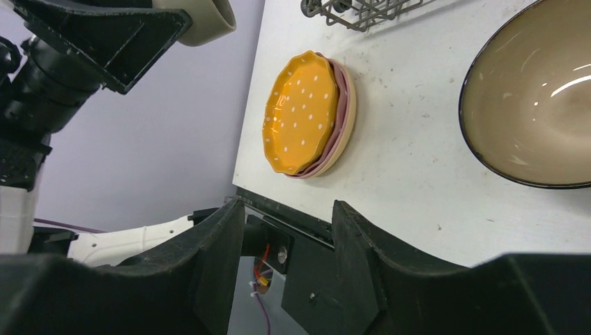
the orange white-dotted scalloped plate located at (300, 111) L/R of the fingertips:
Right
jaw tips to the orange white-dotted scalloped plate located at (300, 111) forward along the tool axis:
30 cm
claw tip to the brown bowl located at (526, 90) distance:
22 cm
